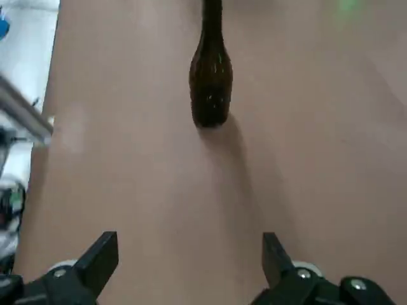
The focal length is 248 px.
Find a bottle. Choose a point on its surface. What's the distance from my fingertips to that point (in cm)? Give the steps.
Where the fingertips would meet: at (191, 236), depth ≈ 15.6 cm
Bottle: at (210, 82), depth ≈ 45.0 cm
Ahead = object depth - fingertip depth = 45.0 - 15.6 = 29.4 cm
Right of the fingertips ≈ 2.0 cm
Down from the fingertips ≈ -18.5 cm
Straight-line distance = √(ahead² + right² + down²) = √(29.4² + 2.0² + (-18.5)²) = 34.8 cm
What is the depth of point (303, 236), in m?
0.457
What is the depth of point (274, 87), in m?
0.616
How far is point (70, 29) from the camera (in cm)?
72.2
